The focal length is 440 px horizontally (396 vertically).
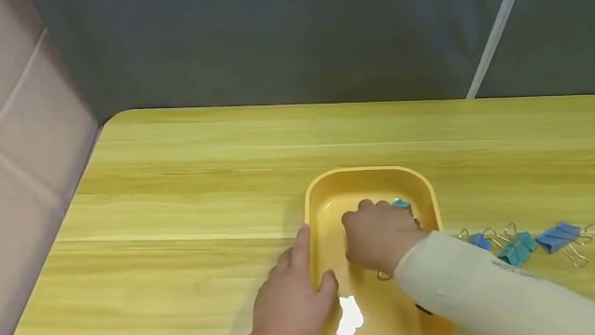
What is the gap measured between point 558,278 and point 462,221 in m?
0.13

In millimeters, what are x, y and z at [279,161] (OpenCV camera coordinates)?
(-26, -11, 666)

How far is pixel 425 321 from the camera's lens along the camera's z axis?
1.674ft

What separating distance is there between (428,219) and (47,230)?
20.70 inches

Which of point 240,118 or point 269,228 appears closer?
point 269,228

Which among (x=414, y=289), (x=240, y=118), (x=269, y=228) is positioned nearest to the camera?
(x=414, y=289)

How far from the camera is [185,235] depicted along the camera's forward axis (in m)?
0.61

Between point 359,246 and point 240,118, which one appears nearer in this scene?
point 359,246

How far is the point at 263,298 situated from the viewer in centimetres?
47.5

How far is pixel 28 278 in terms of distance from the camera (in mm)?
607

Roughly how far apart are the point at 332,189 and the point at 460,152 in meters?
0.22

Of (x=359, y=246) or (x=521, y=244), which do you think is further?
(x=521, y=244)

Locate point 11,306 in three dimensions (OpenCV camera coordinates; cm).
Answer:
(-35.6, 19.2, 57.9)

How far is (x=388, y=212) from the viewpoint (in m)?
0.45

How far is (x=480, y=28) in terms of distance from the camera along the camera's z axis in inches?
22.73

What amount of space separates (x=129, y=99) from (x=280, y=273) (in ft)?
1.40

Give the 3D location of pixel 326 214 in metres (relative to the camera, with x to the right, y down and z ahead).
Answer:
(0.039, 0.069, 0.588)

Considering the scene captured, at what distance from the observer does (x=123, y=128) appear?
28.92 inches

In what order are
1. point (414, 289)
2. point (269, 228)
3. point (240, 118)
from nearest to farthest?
point (414, 289) < point (269, 228) < point (240, 118)

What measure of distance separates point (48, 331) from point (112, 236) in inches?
5.42

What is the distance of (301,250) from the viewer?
49.8 centimetres

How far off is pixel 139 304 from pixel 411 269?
1.187 feet

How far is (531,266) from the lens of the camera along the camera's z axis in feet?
1.75
